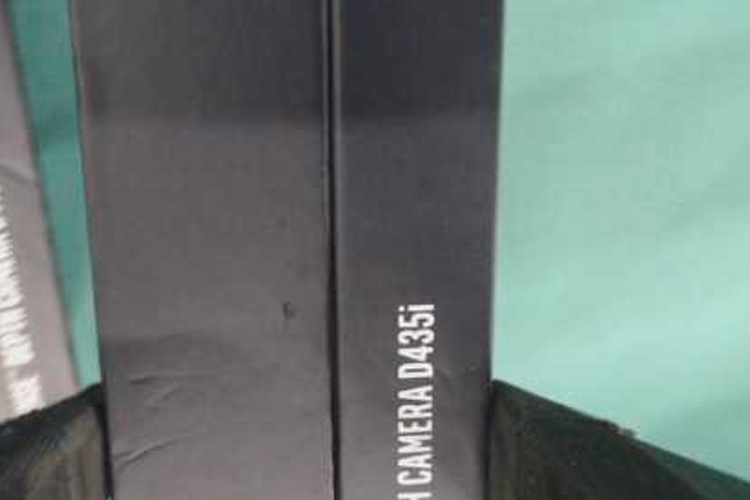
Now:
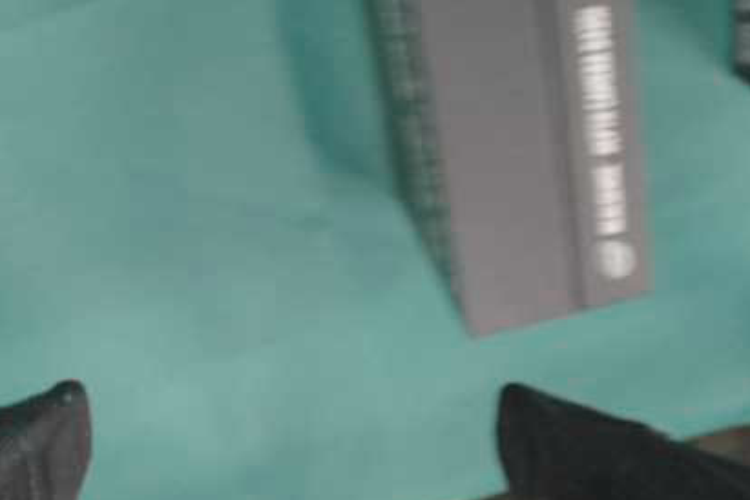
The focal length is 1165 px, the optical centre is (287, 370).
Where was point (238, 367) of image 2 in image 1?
out of view
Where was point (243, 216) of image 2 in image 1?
out of view
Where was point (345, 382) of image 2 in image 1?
out of view
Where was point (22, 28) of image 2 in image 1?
out of view
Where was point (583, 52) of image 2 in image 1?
out of view
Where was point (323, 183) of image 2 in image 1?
out of view
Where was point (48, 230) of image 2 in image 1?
out of view
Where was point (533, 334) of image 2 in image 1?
out of view
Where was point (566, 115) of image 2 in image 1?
out of view
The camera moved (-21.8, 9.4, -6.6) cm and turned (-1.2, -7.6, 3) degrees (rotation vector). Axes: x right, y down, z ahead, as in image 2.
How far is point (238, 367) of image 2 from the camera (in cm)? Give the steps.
Match in image 1: out of view, so can't triangulate
Depth ≈ 41.3 cm
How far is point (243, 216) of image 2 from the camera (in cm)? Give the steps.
Match in image 1: out of view, so can't triangulate
Depth ≈ 38.3 cm
